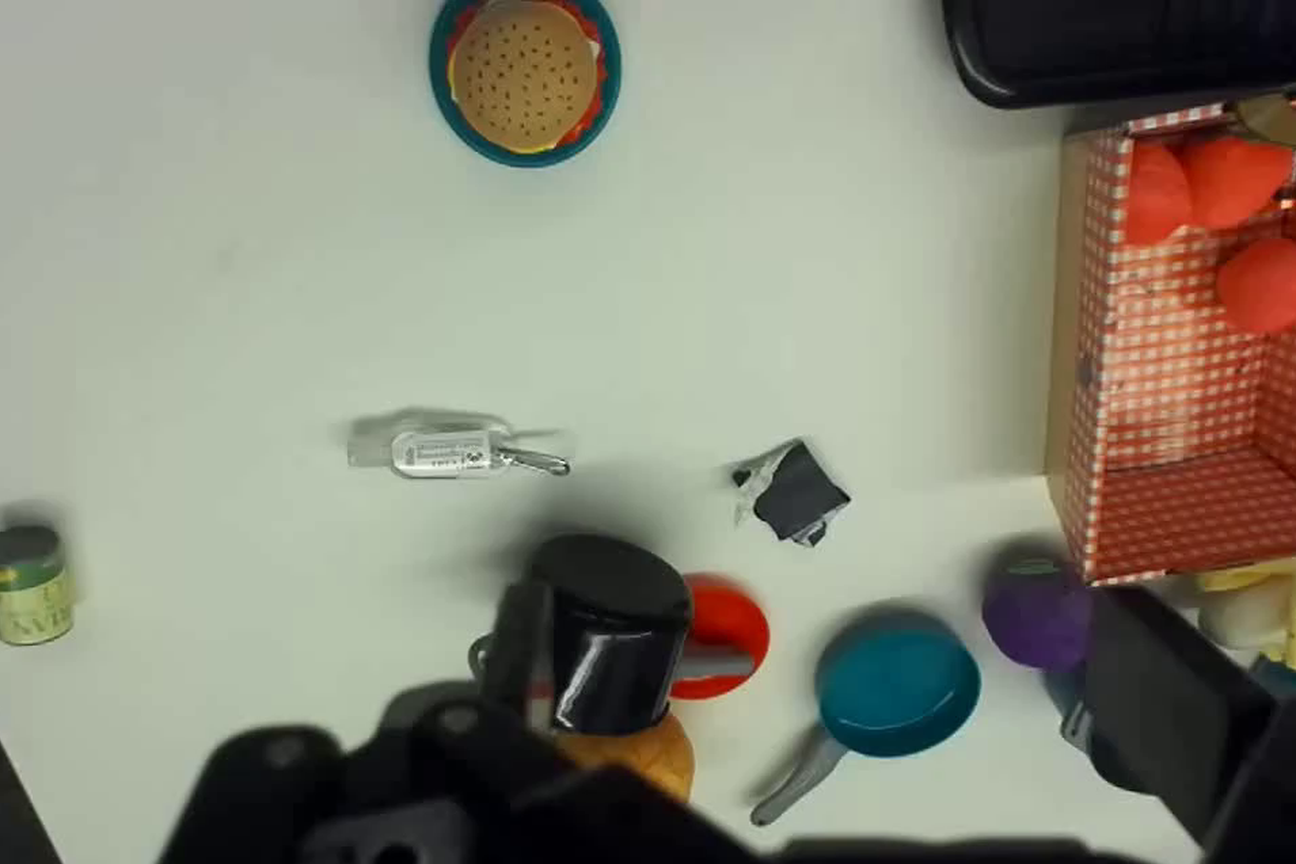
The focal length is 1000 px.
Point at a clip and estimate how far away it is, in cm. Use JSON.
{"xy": [536, 461], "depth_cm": 63.0}
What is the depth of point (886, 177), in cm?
56.0
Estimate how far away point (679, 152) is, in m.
0.55
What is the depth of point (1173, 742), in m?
0.13
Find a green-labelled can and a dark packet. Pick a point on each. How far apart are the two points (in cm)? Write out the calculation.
Green-labelled can: pixel (27, 585), depth ≈ 59.3 cm
Dark packet: pixel (798, 493), depth ≈ 65.1 cm
Difference in the image plane ≈ 47.2 cm
Depth difference = 65.1 - 59.3 = 5.8 cm
Straight-line distance = √(difference in the image plane² + depth difference²) = √(47.2² + 5.8²) = 47.6 cm
